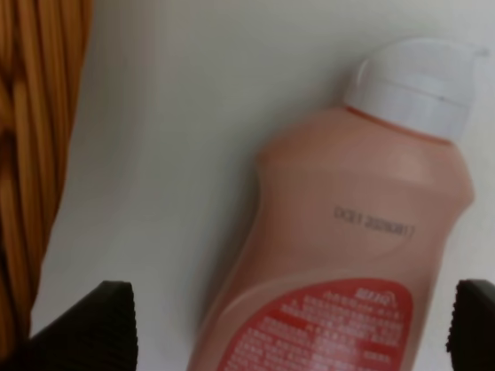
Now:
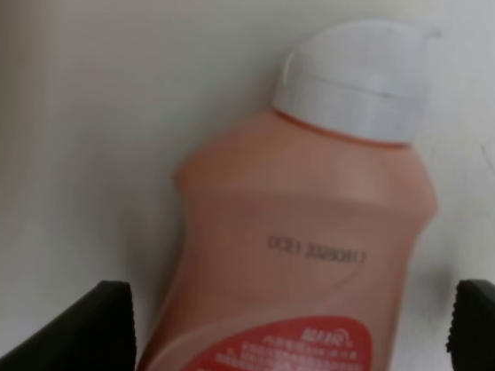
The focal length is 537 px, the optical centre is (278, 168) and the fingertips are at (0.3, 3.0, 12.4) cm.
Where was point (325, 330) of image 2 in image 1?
[375, 291]
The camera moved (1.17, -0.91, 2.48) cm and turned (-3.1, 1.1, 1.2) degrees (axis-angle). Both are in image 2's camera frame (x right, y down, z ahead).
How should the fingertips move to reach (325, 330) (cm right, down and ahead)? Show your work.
Match in image 1: (375, 291)
Lens distortion: small
Corrected for the turn = (375, 291) rotated by (3.1, -1.1, -1.2) degrees = (366, 259)
Disparity in y = 259 - 330 = -71 px
Pixels from centre = 259 - 168 = 91 px
Depth = (focal length * move down - pixels from centre * move ahead) / disparity = (537 * (-0.91) - 91 * 2.48) / (-71) = (-488.67 - 225.68) / (-71) = -714.35 / (-71) = 10.1 cm
Right of the camera = (x - centre x) * depth / focal length = (325 - 278) * 10.1 / 537 = 0.9 cm
Down from the camera = (y - centre y) * depth / focal length = (330 - 168) * 10.1 / 537 = 3.0 cm
From the fingertips = (right, down, depth) - fingertips = (0.9, 3.0, 10.1) - (0.3, 3.0, 12.4) = (0.6, 0.0, -2.3) cm
Would the fingertips close on that exact spot? yes
